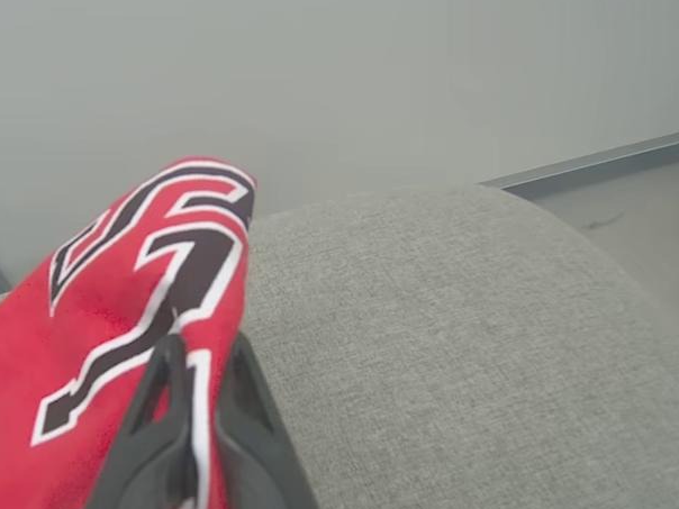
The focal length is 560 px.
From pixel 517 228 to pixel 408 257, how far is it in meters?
0.05

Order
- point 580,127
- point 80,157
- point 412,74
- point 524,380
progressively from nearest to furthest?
point 524,380
point 80,157
point 412,74
point 580,127

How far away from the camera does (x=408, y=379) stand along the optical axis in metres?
0.20

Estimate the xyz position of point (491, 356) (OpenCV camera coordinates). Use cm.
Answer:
(5.1, 3.6, 20.9)

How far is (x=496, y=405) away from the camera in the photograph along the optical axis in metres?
0.20

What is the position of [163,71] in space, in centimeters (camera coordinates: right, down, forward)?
(-13.9, -14.9, 43.9)

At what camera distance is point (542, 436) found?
7.46 inches

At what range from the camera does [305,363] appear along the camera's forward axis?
0.665 feet

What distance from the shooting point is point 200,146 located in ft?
1.64

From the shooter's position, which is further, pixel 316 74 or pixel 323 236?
pixel 316 74

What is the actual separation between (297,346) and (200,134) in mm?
335

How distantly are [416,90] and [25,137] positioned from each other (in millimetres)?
350

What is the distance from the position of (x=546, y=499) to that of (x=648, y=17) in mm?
551

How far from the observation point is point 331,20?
470 millimetres

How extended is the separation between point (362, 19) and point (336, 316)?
33.8cm

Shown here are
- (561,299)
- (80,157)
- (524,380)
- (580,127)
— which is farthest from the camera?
(580,127)

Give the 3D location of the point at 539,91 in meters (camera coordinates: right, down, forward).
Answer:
(0.186, -0.155, 0.610)

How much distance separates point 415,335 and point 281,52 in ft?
1.09

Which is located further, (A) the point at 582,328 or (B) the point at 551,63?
(B) the point at 551,63

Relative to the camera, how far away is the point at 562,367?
0.21 meters

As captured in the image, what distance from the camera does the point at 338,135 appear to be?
55.1 cm

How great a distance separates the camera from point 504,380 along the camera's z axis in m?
0.20

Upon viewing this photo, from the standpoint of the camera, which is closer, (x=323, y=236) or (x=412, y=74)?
(x=323, y=236)
